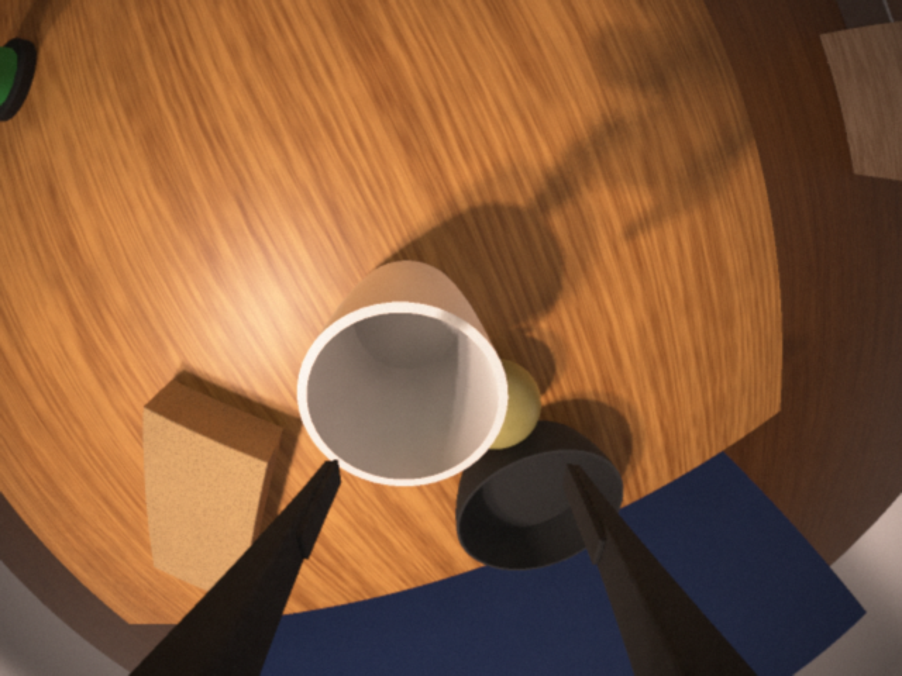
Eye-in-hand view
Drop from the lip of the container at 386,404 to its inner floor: 125 mm
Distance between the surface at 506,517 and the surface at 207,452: 284 mm
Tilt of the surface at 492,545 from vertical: 8°
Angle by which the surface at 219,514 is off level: 0°
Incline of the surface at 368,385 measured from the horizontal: 87°
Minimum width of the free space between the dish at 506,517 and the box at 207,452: 155 mm
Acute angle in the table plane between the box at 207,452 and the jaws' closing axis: 66°
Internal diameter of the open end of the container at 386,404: 89 mm
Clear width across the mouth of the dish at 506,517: 144 mm
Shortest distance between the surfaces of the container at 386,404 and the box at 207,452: 100 mm
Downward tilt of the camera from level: 69°
